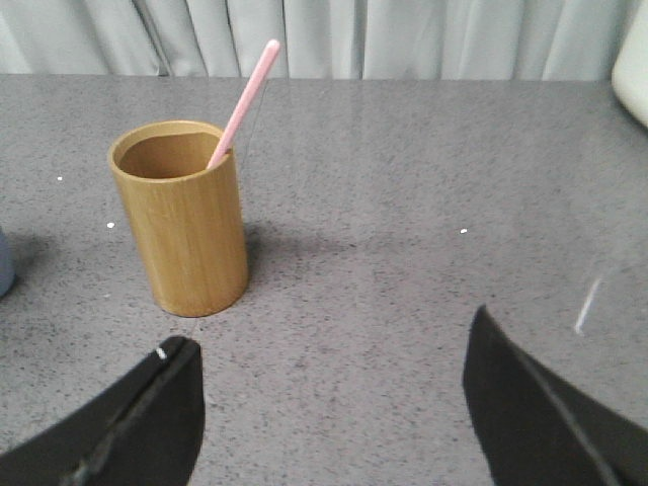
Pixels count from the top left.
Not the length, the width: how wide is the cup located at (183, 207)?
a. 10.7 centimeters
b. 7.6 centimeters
b.

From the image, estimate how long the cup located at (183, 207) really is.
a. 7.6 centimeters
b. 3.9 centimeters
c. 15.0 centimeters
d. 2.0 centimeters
c.

